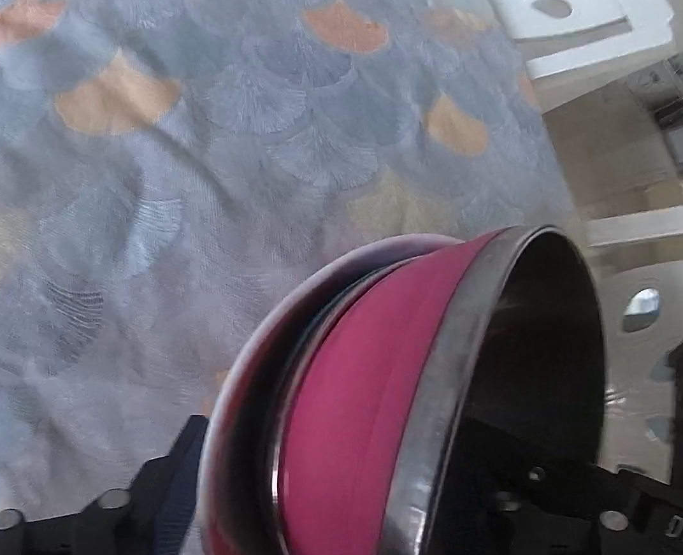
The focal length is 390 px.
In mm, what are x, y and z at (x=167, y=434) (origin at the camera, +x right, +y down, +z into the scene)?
(-65, 58, 129)

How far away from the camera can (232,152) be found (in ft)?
0.523

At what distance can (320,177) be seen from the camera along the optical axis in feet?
0.578

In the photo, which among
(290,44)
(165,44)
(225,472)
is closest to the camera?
(225,472)

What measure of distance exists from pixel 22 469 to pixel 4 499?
18mm

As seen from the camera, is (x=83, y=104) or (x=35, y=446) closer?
(x=35, y=446)

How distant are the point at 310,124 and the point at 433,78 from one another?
0.352 ft

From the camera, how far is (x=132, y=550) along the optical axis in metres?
0.054

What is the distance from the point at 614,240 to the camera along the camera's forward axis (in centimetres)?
31.6

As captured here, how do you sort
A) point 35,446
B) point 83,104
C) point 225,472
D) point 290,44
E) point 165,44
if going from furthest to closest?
point 290,44, point 165,44, point 83,104, point 35,446, point 225,472

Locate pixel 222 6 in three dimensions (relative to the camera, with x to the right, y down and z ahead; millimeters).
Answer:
(-60, -151, 170)

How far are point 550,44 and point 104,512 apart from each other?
0.520 metres

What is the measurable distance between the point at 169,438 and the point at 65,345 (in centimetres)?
5.3

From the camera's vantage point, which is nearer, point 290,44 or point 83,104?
point 83,104

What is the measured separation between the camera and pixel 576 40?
0.322 m

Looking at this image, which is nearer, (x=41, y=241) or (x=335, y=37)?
(x=41, y=241)

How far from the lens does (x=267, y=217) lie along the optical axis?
161 mm

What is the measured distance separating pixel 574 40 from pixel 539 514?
1.541 feet

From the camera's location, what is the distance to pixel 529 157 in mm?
264

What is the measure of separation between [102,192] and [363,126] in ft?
0.425

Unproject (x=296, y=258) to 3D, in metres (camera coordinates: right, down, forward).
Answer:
(-0.019, -0.008, 0.164)

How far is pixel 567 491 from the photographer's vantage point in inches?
2.74

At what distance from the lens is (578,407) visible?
121 millimetres
